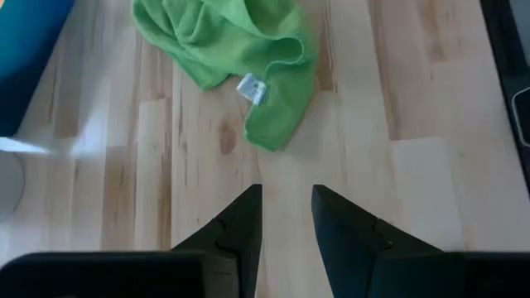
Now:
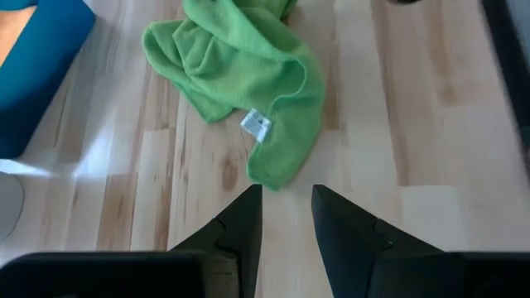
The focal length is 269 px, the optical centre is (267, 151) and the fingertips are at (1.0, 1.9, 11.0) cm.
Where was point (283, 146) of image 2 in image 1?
[279, 109]
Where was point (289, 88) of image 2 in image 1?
[282, 53]
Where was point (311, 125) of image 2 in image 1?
[305, 89]
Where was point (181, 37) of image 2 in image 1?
[172, 5]
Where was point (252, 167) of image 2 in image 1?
[249, 129]
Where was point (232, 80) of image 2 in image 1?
[225, 47]
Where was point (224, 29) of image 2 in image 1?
out of view
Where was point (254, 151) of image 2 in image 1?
[250, 114]
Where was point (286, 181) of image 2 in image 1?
[282, 144]
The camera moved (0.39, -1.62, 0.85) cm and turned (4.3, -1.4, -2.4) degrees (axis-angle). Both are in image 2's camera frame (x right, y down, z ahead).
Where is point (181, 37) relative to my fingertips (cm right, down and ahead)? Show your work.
In image 1: (172, 5)
Lens distortion: small, but there's too little parallax to triangulate reliably
Estimated depth: about 29.5 cm
Right of the camera = (x - centre x) * depth / focal length = (181 - 267) * 29.5 / 269 = -9.4 cm
Down from the camera = (y - centre y) * depth / focal length = (37 - 151) * 29.5 / 269 = -12.5 cm
From the fingertips = (right, down, depth) - fingertips = (-9.4, -12.5, 29.5) - (1.0, 1.9, 11.0) = (-10.4, -14.4, 18.5) cm
Would closing now pinch that exact spot? no
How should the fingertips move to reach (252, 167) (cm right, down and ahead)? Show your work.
In image 1: (249, 129)
Lens distortion: small
Corrected for the turn = (249, 129) rotated by (-4.3, 1.4, 2.4) degrees = (256, 149)
Disparity in y = 149 - 167 = -18 px
Pixels from centre = 149 - 151 = -2 px
Depth = (focal length * move down - pixels from centre * move ahead) / disparity = (269 * (-1.62) - (-2) * 0.85) / (-18) = (-435.78 - (-1.7)) / (-18) = -434.08 / (-18) = 24.1 cm
Right of the camera = (x - centre x) * depth / focal length = (252 - 267) * 24.1 / 269 = -1.3 cm
Down from the camera = (y - centre y) * depth / focal length = (167 - 151) * 24.1 / 269 = 1.4 cm
From the fingertips = (right, down, depth) - fingertips = (-1.3, 1.4, 24.1) - (1.0, 1.9, 11.0) = (-2.3, -0.5, 13.1) cm
Would closing now pinch that exact spot? no
